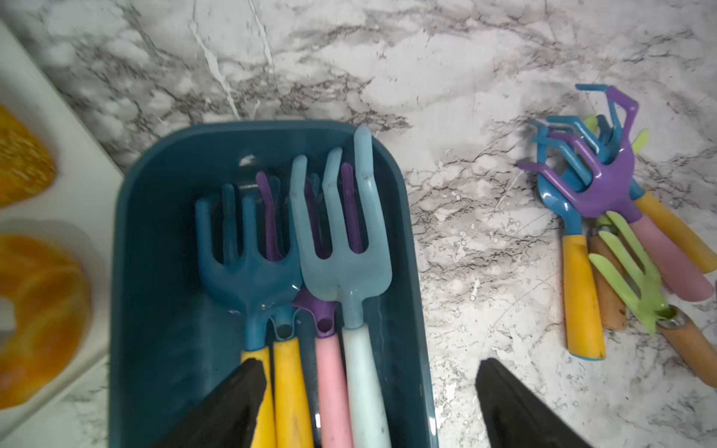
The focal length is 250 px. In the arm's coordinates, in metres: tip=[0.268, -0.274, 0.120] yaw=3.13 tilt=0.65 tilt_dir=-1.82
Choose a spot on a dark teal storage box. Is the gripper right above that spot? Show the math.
Dark teal storage box: pixel (177, 346)
Where the gripper would land: (348, 328)
Error right in the picture ~ -0.109 m
Error up in the picture ~ -0.009 m
Picture right, in the arm's axes = (cos(yaw), sin(yaw)) = (cos(3.13), sin(3.13)) = (-1.000, 0.012)
Picture up, in the arm's axes = (-sin(yaw), cos(yaw)) = (-0.012, -1.000)
Move = error right * picture right + error up * picture up = -0.109 * (-1.000, 0.012) + (-0.009) * (-0.012, -1.000) = (0.109, 0.008) m
New position = tip + move = (0.268, -0.274) + (0.109, 0.008) = (0.377, -0.266) m
Distance to move = sqrt(0.109**2 + 0.008**2) = 0.109 m
Lined up (within 0.02 m)? 0.109 >= 0.02, so no
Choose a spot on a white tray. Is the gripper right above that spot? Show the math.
White tray: pixel (68, 215)
Where the gripper would land: (348, 328)
Error right in the picture ~ -0.201 m
Error up in the picture ~ 0.074 m
Picture right, in the arm's axes = (cos(yaw), sin(yaw)) = (cos(3.13), sin(3.13)) = (-1.000, 0.012)
Picture up, in the arm's axes = (-sin(yaw), cos(yaw)) = (-0.012, -1.000)
Move = error right * picture right + error up * picture up = -0.201 * (-1.000, 0.012) + 0.074 * (-0.012, -1.000) = (0.200, -0.076) m
New position = tip + move = (0.268, -0.274) + (0.200, -0.076) = (0.468, -0.350) m
Distance to move = sqrt(0.200**2 + (-0.076)**2) = 0.214 m
Lined up (within 0.02 m)? 0.214 >= 0.02, so no
